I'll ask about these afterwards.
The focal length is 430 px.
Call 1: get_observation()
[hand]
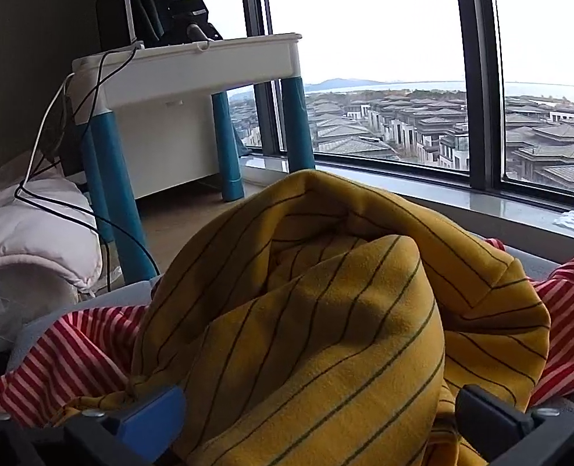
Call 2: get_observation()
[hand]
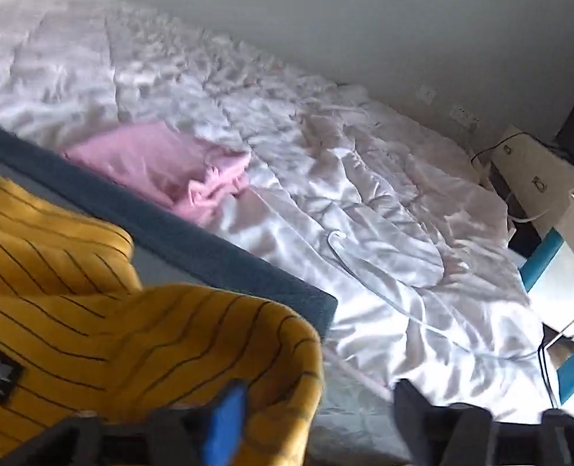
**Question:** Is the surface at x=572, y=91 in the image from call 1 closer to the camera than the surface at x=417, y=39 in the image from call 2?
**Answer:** yes

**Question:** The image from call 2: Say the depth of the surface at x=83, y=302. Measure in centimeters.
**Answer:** around 21.7 cm

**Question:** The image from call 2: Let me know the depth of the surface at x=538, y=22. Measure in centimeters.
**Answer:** around 151.6 cm

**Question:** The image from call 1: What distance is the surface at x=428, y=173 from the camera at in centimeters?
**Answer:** around 97.8 cm

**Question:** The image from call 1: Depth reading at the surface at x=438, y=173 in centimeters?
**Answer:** around 94.5 cm

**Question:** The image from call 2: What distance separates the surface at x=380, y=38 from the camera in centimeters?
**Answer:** around 178.9 cm

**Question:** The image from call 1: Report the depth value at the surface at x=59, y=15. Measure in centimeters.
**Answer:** around 169.3 cm

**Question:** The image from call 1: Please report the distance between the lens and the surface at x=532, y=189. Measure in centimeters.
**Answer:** around 72.2 cm

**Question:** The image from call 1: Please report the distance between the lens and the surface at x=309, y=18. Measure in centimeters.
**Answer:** around 120.3 cm

